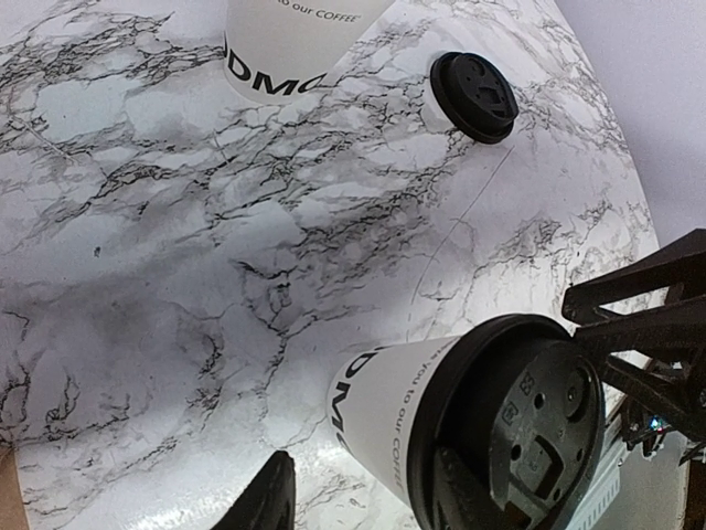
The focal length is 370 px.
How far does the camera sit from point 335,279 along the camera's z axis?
20.7 cm

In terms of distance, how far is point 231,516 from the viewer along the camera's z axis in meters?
0.061

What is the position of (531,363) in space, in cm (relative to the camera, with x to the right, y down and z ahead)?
(4.8, 2.6, 9.5)

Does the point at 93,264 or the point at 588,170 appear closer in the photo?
the point at 93,264

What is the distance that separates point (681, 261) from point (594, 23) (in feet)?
2.074

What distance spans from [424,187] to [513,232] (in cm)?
9.1

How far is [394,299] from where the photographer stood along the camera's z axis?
0.727 ft

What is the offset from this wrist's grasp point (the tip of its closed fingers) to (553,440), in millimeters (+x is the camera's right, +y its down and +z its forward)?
(59, -1, 4)

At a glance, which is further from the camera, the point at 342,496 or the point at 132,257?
the point at 342,496

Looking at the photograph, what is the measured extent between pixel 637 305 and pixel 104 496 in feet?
1.776

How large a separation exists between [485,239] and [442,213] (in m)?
0.042

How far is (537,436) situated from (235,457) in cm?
14.4

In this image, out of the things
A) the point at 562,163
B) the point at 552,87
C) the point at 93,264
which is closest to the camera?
the point at 93,264

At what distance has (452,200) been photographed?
25.6 cm

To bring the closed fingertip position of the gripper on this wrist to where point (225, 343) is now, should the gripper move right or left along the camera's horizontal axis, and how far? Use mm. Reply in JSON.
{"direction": "left", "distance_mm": 68}

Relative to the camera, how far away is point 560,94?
373 millimetres

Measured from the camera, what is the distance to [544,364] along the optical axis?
0.098 m

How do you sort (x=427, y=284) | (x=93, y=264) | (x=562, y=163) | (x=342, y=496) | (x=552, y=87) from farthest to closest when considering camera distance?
1. (x=552, y=87)
2. (x=562, y=163)
3. (x=427, y=284)
4. (x=342, y=496)
5. (x=93, y=264)

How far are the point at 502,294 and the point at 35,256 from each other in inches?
11.68

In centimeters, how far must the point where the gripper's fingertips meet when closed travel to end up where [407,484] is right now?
1.7

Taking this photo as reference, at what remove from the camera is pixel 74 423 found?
13.4 cm

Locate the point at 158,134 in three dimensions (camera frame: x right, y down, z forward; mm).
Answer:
(-109, -75, 173)

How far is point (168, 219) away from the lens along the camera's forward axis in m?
0.171

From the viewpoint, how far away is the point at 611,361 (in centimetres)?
11.7

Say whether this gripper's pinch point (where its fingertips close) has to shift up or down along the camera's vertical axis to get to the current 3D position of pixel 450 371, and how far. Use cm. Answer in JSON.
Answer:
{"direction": "up", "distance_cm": 2.5}

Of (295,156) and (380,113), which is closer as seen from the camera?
(295,156)

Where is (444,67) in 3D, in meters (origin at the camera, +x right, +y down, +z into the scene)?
(0.069, -0.166, 0.268)
